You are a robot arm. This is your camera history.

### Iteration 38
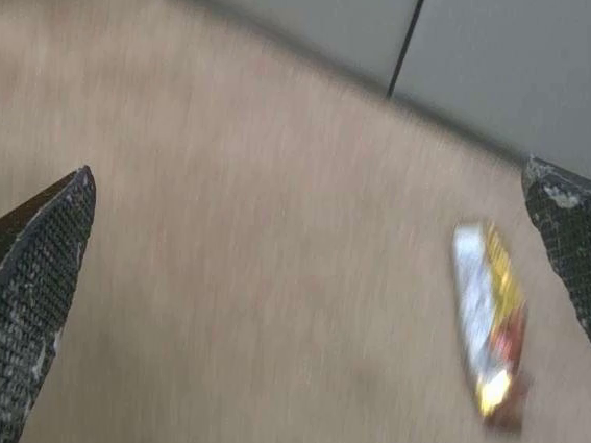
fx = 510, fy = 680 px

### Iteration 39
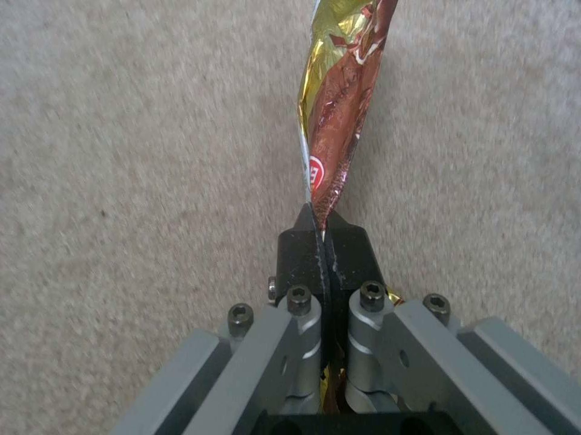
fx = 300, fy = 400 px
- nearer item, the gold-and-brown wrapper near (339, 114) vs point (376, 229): The gold-and-brown wrapper near (339, 114).
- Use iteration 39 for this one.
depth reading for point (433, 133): 0.190 meters.
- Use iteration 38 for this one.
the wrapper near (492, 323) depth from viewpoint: 0.513 meters.
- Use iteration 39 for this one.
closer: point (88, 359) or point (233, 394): Point (233, 394).
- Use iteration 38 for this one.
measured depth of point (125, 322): 0.360 meters.
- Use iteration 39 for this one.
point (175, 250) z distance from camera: 0.144 meters.
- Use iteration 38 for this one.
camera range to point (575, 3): 0.616 meters.
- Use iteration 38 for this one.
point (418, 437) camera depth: 0.403 meters.
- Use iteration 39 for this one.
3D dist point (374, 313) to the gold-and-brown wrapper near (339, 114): 0.069 meters.
